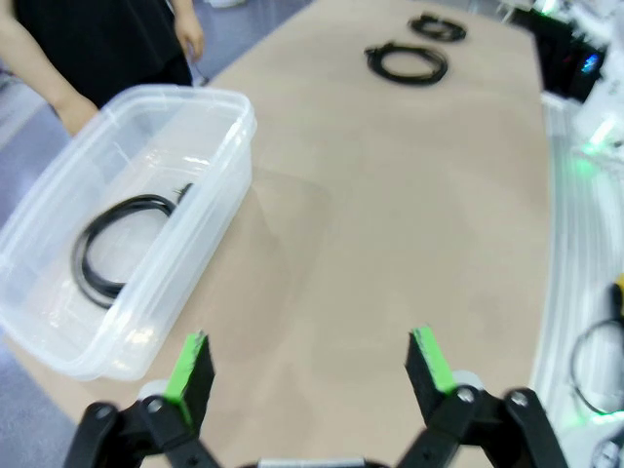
The scene depth at the surface at 518,207 is 16.2 in.
As far as I can tell, the surface at 538,384 is 16.4 in from the camera.
Depth-wise, of the surface at 454,351 and the surface at 97,204, the nearer is the surface at 454,351.
